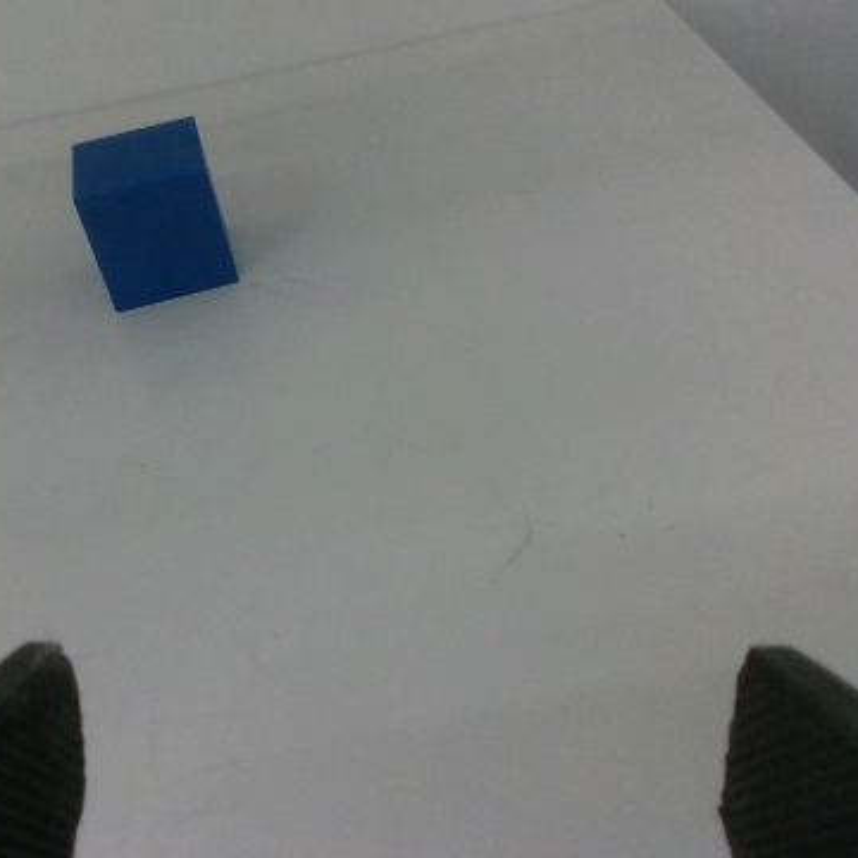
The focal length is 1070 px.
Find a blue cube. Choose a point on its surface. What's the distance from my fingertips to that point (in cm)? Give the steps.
Where the fingertips would meet: pixel (401, 725), depth ≈ 11.9 cm
Blue cube: pixel (146, 201), depth ≈ 40.8 cm
Ahead = object depth − fingertip depth = 40.8 − 11.9 = 28.9 cm
Right of the fingertips ≈ -7.8 cm
Down from the fingertips ≈ -12.0 cm
Distance = √(ahead² + right² + down²) = √(28.9² + (-7.8)² + (-12.0)²) = 32.2 cm
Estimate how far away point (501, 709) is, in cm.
26.0
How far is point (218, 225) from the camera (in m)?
0.42
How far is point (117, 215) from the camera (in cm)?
41.0
